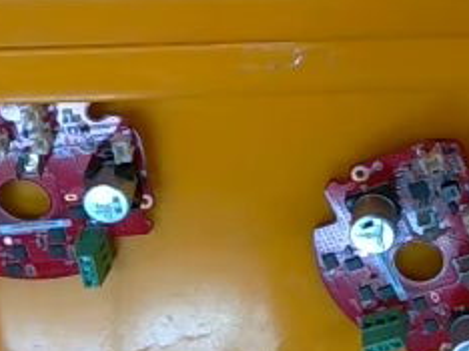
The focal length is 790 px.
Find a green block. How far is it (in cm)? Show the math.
Location: (383, 333)
Edge pixels: (361, 332), (407, 332)
Size in the image = 407 - 361 = 46 px
True size ~ 1.7 cm
Depth = focal length * true size / size in the image = 790 * 1.7 / 46 = 29.2 cm
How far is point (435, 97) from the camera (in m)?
0.275
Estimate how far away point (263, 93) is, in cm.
20.6
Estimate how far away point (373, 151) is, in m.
0.281
